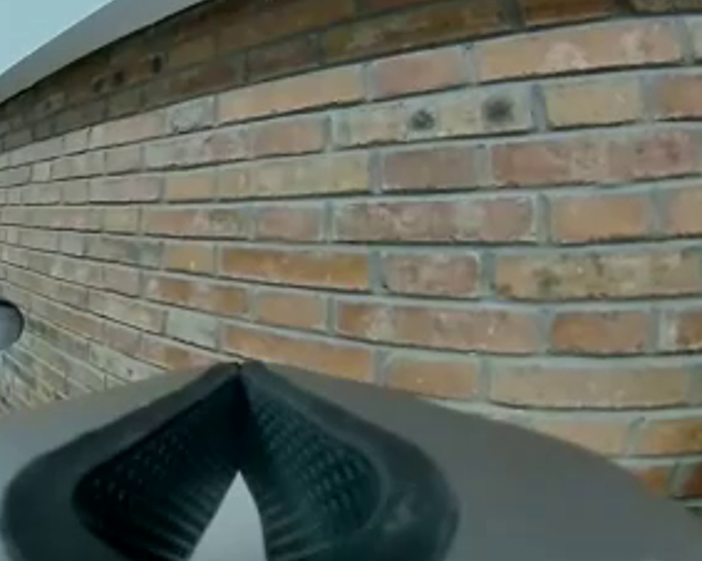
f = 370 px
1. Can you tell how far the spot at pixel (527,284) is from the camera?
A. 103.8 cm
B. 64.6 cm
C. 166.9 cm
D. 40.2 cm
D.
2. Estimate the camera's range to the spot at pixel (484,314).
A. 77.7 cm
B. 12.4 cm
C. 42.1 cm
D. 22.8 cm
C.
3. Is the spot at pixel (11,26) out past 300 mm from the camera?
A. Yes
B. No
A.
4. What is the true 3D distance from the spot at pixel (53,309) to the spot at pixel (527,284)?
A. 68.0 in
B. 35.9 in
B.
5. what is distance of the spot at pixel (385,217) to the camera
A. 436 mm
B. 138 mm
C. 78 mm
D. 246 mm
A.
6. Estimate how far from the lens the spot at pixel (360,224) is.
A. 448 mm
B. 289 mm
A.
